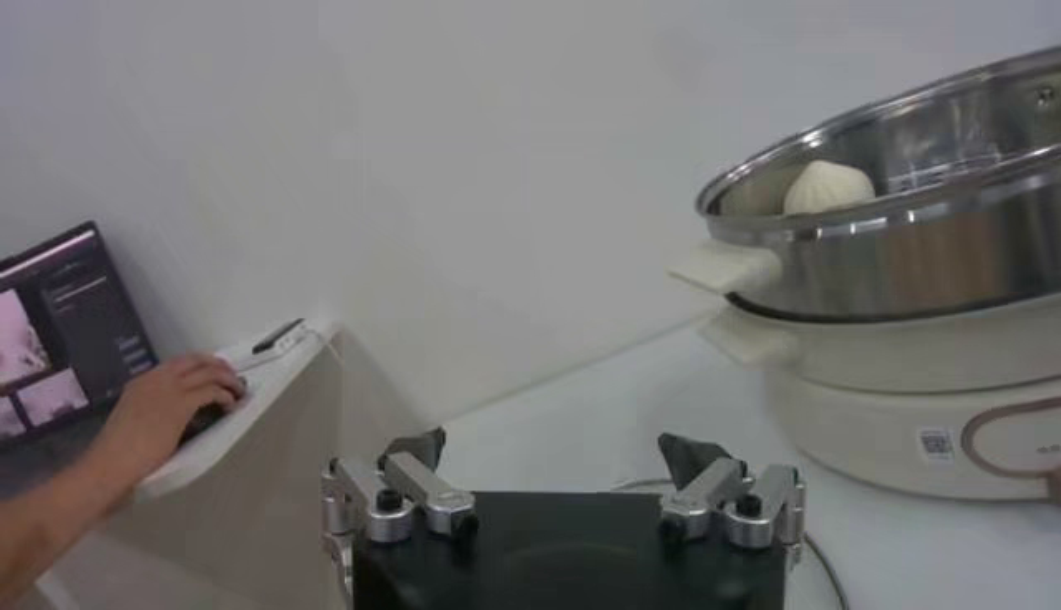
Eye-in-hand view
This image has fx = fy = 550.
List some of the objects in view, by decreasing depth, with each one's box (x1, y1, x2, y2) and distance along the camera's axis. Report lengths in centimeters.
- laptop: [0, 222, 157, 499]; 73.5 cm
- white steamed bun: [784, 161, 875, 214]; 46.7 cm

